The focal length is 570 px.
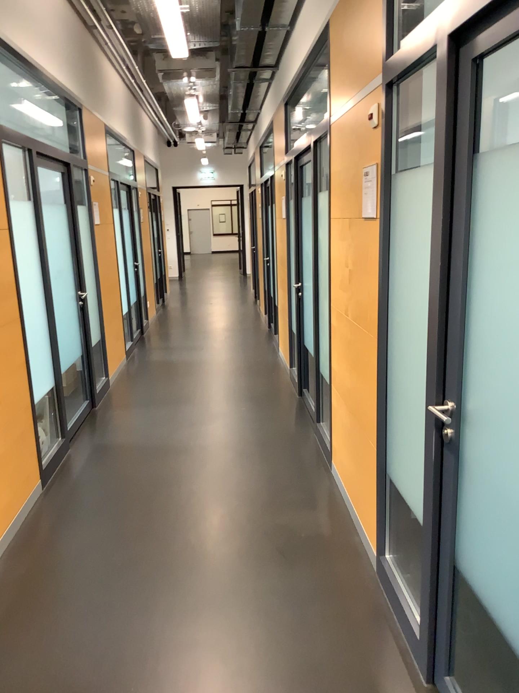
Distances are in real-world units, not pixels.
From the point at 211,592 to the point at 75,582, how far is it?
632 mm

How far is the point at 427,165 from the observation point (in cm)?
168

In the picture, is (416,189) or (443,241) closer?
(443,241)

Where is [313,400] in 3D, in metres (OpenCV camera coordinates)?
(0.47, 0.52, 4.88)

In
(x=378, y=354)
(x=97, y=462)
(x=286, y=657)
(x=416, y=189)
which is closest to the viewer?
(x=416, y=189)

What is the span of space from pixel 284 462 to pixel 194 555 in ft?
3.69

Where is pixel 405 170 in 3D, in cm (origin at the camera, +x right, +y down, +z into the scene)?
(53, -61, 207)

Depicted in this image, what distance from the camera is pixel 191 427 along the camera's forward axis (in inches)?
176

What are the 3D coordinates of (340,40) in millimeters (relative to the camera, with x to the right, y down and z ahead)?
(366, -1325, 2555)

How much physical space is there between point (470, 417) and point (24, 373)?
8.39ft

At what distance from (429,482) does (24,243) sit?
2.91 metres

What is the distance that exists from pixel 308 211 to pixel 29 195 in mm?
2102

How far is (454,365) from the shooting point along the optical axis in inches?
64.9

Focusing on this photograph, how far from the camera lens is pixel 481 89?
2516 millimetres

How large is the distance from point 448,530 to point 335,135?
72.3 inches

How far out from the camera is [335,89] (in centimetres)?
262

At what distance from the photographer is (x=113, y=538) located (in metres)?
2.95

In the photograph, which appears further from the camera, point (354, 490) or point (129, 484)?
point (129, 484)

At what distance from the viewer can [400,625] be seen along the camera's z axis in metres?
2.22

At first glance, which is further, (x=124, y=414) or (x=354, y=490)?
(x=124, y=414)

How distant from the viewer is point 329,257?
298cm

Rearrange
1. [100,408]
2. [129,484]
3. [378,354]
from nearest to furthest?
[378,354] → [129,484] → [100,408]

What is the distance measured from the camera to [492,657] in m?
2.10
